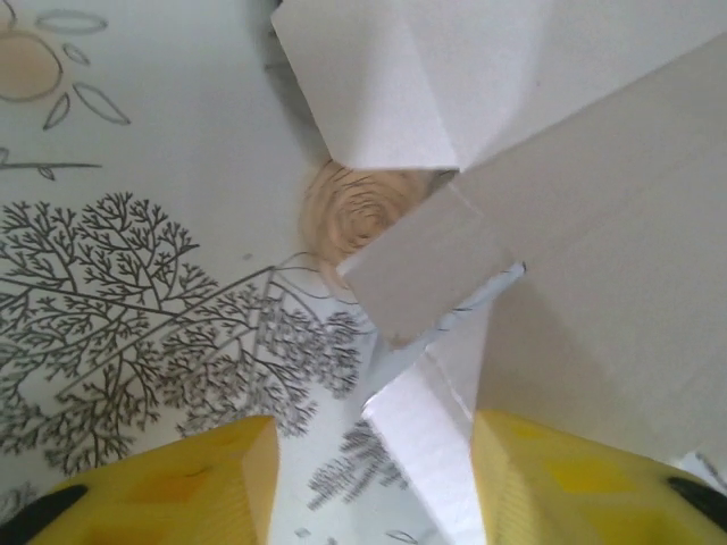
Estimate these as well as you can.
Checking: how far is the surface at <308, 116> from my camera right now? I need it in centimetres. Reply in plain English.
The range from the camera to the surface at <308, 116> is 10.7 centimetres.
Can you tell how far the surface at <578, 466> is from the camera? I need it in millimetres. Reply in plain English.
From where the picture was taken, the surface at <578, 466> is about 70 millimetres away.
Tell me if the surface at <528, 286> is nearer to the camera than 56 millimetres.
No
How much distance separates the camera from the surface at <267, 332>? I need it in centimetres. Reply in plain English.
Along the camera's viewing axis, the surface at <267, 332> is 10.6 centimetres out.
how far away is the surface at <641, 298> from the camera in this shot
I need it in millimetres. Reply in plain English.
The z-distance from the camera to the surface at <641, 298> is 101 millimetres.
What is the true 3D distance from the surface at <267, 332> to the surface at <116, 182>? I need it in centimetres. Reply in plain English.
The real-world distance between the surface at <267, 332> and the surface at <116, 182> is approximately 4.5 centimetres.
